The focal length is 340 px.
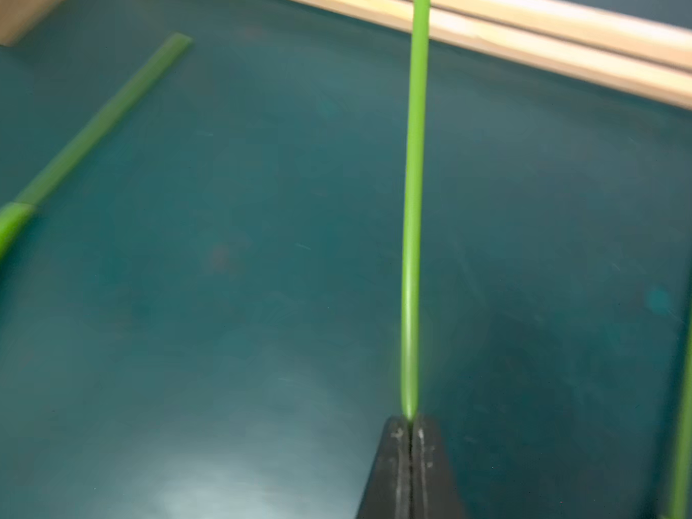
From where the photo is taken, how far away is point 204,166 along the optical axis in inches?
10.21

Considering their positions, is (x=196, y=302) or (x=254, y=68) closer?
(x=196, y=302)

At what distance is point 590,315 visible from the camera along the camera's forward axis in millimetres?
172

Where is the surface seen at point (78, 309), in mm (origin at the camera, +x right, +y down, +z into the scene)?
(-155, 27, 233)

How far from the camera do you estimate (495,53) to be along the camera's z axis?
9.85 inches

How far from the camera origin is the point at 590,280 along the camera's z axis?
17.9cm

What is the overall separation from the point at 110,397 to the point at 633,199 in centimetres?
32.4

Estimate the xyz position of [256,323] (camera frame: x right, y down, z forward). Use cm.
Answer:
(-4.9, 3.4, 20.9)

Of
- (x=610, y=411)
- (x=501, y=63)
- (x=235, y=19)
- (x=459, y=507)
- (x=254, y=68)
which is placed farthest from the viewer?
(x=235, y=19)

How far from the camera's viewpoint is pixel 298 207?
0.765ft

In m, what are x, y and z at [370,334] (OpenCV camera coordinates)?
(0.015, 0.039, 0.193)

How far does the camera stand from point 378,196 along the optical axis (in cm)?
22.5

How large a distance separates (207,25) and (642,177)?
36.7 centimetres

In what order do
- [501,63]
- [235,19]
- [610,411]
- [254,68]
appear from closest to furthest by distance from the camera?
[610,411], [501,63], [254,68], [235,19]

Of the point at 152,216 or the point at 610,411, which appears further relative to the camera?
the point at 152,216

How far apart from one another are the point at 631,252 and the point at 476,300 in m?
0.098

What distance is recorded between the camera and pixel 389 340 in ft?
0.624

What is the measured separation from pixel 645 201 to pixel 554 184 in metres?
0.056

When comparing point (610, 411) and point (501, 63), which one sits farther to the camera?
point (501, 63)

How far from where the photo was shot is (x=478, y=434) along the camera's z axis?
0.540 feet

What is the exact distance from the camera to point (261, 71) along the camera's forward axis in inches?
11.29

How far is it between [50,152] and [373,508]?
0.333m

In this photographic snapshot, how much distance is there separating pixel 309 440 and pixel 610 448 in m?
0.147
